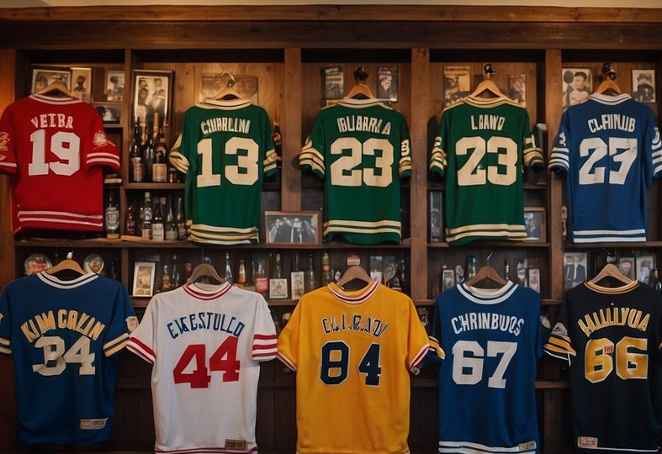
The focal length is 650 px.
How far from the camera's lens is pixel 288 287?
12.5ft

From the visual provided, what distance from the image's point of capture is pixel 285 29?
3.84 m

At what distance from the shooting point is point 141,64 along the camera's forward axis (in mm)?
4049

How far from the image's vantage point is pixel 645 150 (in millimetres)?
3633

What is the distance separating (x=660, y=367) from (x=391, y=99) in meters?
2.17

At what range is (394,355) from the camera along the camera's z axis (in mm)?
3492

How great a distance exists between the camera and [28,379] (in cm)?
364

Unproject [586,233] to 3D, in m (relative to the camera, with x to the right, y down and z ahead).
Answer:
(1.44, 0.03, 3.59)

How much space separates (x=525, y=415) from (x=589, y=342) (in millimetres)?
537

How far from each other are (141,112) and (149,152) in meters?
0.25

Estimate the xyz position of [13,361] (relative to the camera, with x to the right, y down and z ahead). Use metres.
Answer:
(-1.74, 0.74, 3.69)

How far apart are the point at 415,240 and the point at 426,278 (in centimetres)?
24

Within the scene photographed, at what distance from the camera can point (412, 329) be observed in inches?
137

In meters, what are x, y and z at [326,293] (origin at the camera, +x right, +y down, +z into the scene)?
(-0.02, 0.37, 3.60)

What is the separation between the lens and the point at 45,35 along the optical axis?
395 centimetres

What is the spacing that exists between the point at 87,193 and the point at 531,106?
2.62 meters

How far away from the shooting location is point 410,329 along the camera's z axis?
349 centimetres

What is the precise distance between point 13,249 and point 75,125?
79 cm
